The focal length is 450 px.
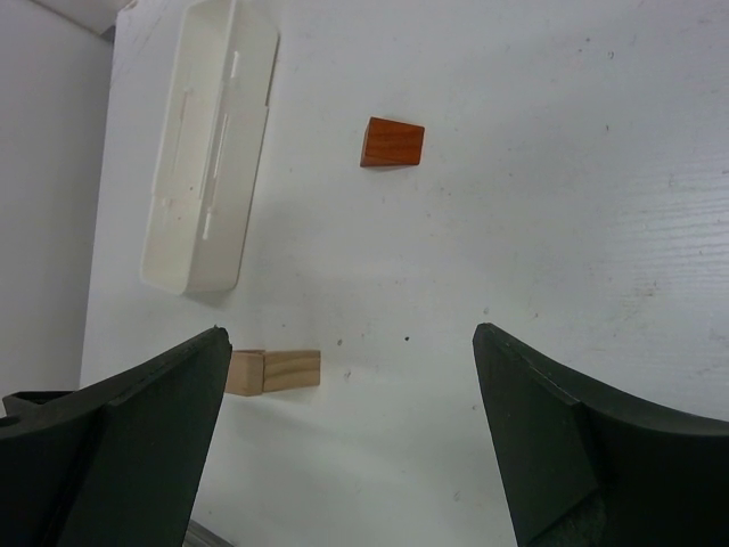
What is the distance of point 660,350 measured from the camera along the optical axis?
23.2cm

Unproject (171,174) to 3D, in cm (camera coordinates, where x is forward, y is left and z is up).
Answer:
(47.8, 20.8, 10.8)

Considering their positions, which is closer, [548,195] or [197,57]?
[548,195]

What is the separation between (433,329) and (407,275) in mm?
46

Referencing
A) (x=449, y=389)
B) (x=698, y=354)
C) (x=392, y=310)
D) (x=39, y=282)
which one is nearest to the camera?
(x=698, y=354)

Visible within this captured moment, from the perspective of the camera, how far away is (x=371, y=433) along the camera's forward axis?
1.121ft

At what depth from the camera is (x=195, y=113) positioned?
486mm

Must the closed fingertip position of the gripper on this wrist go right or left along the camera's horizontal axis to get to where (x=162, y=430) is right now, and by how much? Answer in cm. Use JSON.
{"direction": "left", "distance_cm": 4.1}

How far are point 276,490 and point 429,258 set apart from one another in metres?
0.252

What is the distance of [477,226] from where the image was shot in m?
0.303

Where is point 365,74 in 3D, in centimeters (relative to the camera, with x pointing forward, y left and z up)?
(38.0, 0.1, 17.1)

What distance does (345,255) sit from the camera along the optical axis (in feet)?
1.229

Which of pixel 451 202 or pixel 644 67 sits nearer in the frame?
pixel 644 67

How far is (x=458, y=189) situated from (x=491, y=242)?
46mm

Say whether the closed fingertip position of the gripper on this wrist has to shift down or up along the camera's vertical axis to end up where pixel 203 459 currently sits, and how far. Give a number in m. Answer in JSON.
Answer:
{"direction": "down", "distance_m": 0.032}

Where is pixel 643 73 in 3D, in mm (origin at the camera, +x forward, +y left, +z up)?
(249, -155, 114)

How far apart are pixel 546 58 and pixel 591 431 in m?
0.279

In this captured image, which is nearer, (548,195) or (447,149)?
(548,195)

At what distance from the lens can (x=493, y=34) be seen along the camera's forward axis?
1.011 feet

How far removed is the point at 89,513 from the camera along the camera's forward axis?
74 millimetres

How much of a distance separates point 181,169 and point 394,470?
0.374 m

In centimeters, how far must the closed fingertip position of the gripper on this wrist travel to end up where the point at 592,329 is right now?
16.9

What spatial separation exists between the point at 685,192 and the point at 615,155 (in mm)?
41

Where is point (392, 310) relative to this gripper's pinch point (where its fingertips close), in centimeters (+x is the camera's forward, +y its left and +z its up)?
(19.1, -2.5, -0.6)

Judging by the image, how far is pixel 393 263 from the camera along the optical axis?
0.344m

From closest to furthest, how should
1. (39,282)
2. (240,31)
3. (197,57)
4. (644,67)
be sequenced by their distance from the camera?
(644,67), (240,31), (197,57), (39,282)

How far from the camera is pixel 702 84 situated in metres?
0.231
